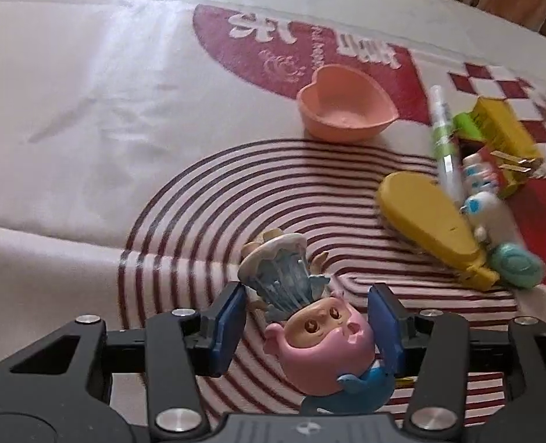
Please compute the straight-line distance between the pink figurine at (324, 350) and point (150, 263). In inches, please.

roughly 4.2 inches

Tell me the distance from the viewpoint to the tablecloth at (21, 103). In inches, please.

roughly 9.8 inches

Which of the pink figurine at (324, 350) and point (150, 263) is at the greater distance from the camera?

point (150, 263)

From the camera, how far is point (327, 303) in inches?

roughly 5.3 inches

